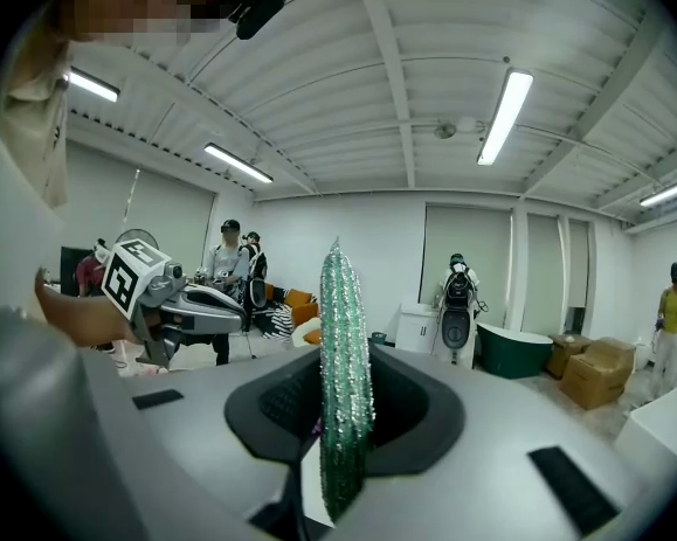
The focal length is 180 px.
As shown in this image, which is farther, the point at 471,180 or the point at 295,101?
the point at 471,180

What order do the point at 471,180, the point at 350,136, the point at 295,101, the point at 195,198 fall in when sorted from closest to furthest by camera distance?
the point at 295,101
the point at 350,136
the point at 471,180
the point at 195,198

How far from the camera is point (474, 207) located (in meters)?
2.398

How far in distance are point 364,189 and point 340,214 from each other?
66.1 cm

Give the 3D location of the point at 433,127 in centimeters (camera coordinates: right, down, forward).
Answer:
(102.0, -156.5, 143.3)

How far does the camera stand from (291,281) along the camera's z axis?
371.6cm

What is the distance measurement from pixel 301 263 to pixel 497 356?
366.9 cm

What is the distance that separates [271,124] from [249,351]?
298.1cm

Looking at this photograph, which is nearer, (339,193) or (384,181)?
(384,181)

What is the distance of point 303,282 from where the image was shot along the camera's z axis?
3.585 metres

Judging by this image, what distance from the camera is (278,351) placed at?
96.41 inches

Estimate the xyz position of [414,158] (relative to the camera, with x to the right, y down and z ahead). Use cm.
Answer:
(105.4, -157.9, 207.3)

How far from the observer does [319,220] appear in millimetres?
3513

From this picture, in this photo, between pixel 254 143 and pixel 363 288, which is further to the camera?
pixel 363 288

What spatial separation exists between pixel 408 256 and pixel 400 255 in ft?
0.455

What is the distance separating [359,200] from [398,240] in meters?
1.073

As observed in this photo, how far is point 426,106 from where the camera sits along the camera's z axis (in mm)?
1183

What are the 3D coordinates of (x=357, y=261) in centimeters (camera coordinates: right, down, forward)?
(33.3, -16.7, 313.8)

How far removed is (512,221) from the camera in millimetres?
2094

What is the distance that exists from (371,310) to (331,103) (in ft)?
9.676

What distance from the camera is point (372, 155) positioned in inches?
87.09

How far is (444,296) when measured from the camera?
1869mm

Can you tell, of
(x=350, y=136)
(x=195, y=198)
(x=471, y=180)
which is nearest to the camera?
(x=350, y=136)
